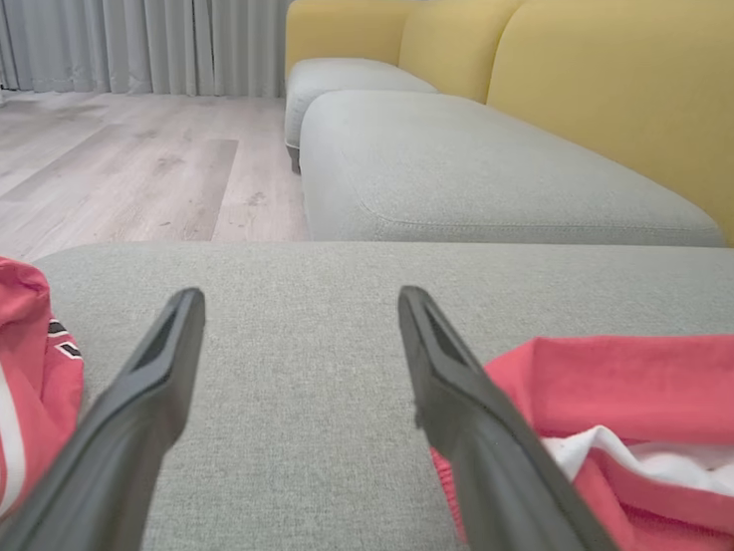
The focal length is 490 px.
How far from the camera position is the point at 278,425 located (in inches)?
10.09

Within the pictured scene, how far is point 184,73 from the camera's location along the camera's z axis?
3.386 metres

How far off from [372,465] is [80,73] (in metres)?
3.980

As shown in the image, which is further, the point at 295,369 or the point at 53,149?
the point at 53,149

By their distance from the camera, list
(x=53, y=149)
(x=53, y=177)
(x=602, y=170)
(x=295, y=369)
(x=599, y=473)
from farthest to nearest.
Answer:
(x=53, y=149) > (x=53, y=177) > (x=602, y=170) > (x=295, y=369) > (x=599, y=473)

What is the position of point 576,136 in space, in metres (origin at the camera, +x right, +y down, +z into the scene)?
(0.484, -0.327, 1.195)

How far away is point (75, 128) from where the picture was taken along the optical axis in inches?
90.80

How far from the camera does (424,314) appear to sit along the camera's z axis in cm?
9.7

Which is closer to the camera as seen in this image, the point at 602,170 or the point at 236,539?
the point at 236,539

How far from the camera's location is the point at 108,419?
0.066 metres

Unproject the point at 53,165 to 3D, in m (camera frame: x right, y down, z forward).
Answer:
(-1.244, -0.438, 1.766)

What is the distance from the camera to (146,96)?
330.7cm

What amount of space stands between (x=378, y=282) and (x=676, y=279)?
10.34 inches

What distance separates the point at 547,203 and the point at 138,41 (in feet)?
11.491

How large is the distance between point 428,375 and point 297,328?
0.839ft

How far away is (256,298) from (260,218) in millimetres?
1155

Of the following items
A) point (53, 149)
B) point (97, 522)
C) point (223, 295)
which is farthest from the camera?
point (53, 149)

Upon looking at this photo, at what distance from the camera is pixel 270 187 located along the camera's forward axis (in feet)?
5.699

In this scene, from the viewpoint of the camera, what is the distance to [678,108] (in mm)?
908

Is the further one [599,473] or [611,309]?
[611,309]

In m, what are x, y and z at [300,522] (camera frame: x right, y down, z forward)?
(-0.029, 0.109, 0.212)

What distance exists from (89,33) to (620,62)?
347.9 cm

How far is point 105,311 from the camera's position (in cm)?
33.9
